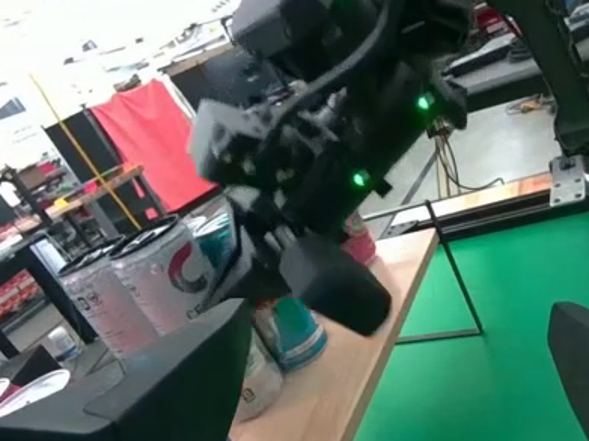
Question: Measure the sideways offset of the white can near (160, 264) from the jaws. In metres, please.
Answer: 0.140 left

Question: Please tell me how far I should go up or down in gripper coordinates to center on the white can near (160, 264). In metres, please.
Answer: 0.071 down

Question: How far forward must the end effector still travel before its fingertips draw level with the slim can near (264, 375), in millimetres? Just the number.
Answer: 217

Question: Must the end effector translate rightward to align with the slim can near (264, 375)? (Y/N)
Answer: N

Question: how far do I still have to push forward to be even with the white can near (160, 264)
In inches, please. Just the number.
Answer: 7.7

